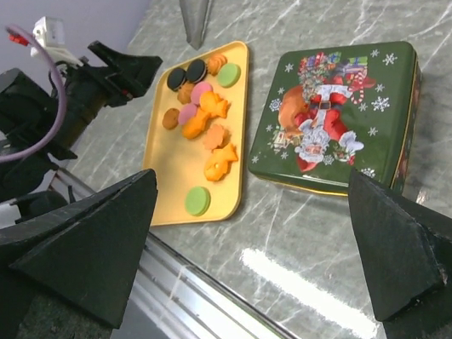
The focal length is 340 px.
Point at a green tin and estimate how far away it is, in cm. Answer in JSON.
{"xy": [339, 112], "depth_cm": 35.9}
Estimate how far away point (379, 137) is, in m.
0.324
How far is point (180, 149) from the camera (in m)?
0.575
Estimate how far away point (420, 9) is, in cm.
42.5
